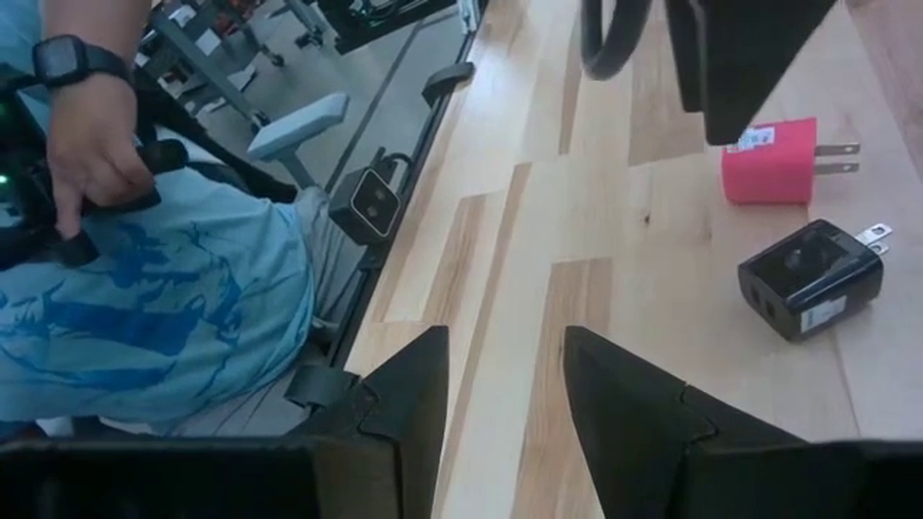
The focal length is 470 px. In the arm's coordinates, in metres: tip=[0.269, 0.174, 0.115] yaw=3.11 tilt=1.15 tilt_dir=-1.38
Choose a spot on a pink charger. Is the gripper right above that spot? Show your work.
Pink charger: at (770, 167)
Spot straight below the gripper: (628, 496)
Offset right in the picture ≈ 0.105 m
Offset up in the picture ≈ 0.127 m
Picture right, in the arm's axes = (cos(yaw), sin(yaw)) = (cos(3.11), sin(3.11)) = (-1.000, 0.032)
Picture up, in the arm's axes = (-sin(yaw), cos(yaw)) = (-0.032, -1.000)
Move = offset right · picture right + offset up · picture up = 0.105 · (-1.000, 0.032) + 0.127 · (-0.032, -1.000) = (-0.109, -0.124) m
Goal = tip + move = (0.269, 0.174) + (-0.109, -0.124) = (0.160, 0.050) m
Distance to move = √((-0.109)² + (-0.124)²) = 0.165 m
Lined up (within 0.02 m)? 0.165 ≥ 0.02, so no
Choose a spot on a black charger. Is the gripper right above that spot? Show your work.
Black charger: at (812, 278)
Spot straight below the gripper: (628, 496)
Offset right in the picture ≈ 0.093 m
Offset up in the picture ≈ 0.059 m
Picture right, in the arm's axes = (cos(yaw), sin(yaw)) = (cos(3.11), sin(3.11)) = (-1.000, 0.032)
Picture up, in the arm's axes = (-sin(yaw), cos(yaw)) = (-0.032, -1.000)
Move = offset right · picture right + offset up · picture up = 0.093 · (-1.000, 0.032) + 0.059 · (-0.032, -1.000) = (-0.095, -0.056) m
Goal = tip + move = (0.269, 0.174) + (-0.095, -0.056) = (0.174, 0.118) m
Distance to move = √((-0.095)² + (-0.056)²) = 0.110 m
Lined up (within 0.02 m)? 0.110 ≥ 0.02, so no
